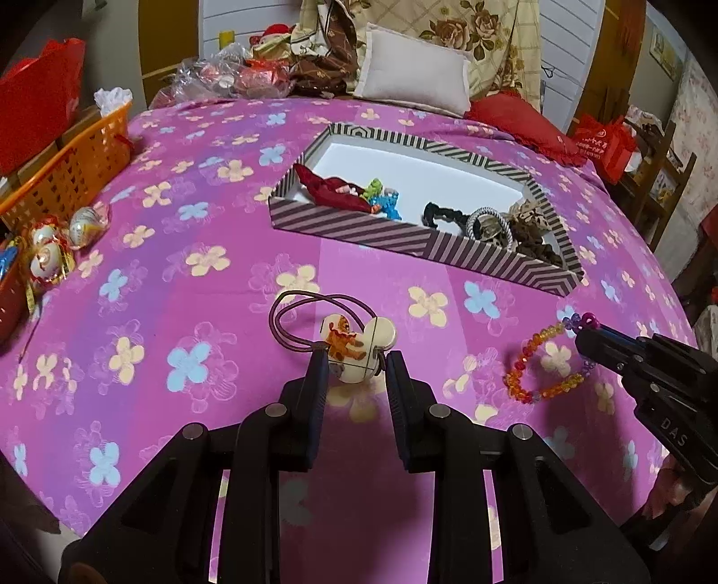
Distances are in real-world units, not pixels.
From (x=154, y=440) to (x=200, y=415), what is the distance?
4.2 cm

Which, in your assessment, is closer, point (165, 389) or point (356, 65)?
point (165, 389)

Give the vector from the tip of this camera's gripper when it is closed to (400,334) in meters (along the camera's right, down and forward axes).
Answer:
(0.034, -0.005, 0.071)

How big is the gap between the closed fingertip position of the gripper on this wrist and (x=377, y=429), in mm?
58

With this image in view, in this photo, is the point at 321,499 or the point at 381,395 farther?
the point at 381,395

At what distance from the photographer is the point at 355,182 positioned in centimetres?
31.8

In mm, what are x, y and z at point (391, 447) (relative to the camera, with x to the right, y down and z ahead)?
(22, 94, 151)

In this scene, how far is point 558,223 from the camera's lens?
27.6cm

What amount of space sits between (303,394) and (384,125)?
0.538 m

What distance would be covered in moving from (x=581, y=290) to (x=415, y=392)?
12.30 inches

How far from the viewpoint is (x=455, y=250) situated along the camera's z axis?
232 mm

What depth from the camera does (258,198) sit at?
28.5cm

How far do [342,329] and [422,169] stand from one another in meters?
0.320

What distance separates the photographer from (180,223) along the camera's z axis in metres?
0.251

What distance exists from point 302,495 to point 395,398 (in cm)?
9.7

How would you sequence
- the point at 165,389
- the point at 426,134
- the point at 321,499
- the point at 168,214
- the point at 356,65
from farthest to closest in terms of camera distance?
the point at 356,65 > the point at 426,134 > the point at 168,214 > the point at 165,389 > the point at 321,499

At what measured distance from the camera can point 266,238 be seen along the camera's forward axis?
0.247m

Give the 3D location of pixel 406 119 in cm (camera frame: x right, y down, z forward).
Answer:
(11.0, -37.4, 50.3)

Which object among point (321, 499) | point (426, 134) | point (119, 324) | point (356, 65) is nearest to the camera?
point (321, 499)

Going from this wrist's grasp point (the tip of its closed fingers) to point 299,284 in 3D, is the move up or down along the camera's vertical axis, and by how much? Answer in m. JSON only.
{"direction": "up", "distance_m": 0.042}

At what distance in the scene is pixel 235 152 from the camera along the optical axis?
359 millimetres

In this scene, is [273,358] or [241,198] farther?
[241,198]

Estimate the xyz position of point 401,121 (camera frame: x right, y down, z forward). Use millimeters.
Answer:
(96, -362, 493)

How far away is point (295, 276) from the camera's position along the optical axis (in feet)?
0.733

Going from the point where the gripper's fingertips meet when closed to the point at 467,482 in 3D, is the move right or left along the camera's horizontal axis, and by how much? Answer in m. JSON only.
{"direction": "right", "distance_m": 0.027}

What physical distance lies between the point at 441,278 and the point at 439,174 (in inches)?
8.00

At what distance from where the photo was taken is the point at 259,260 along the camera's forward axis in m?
0.230
